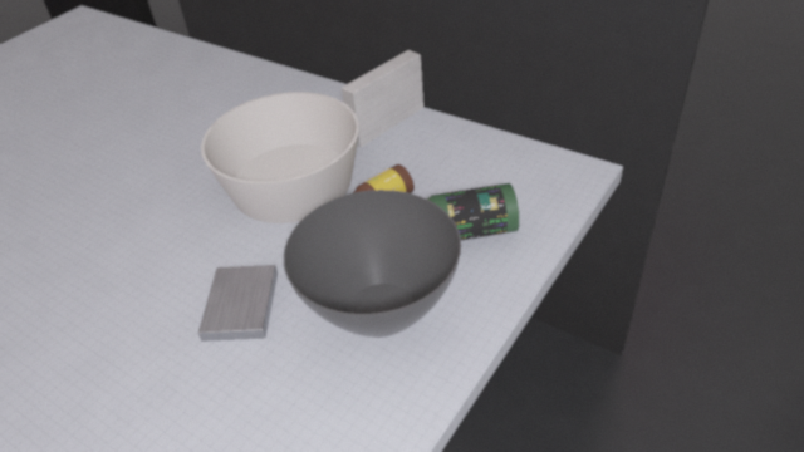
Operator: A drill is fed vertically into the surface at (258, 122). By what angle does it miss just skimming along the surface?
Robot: approx. 14 deg
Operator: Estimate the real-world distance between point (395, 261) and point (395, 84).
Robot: approx. 32.8 cm
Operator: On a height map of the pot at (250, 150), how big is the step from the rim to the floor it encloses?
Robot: approx. 7.7 cm
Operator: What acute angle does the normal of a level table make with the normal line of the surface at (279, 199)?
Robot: approx. 76 deg
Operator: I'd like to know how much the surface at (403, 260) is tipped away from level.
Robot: approx. 56 deg
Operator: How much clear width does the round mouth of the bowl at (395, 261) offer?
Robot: approx. 18.2 cm
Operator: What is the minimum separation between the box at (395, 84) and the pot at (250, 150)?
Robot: approx. 1.5 cm
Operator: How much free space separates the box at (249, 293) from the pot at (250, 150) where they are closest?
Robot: approx. 8.5 cm
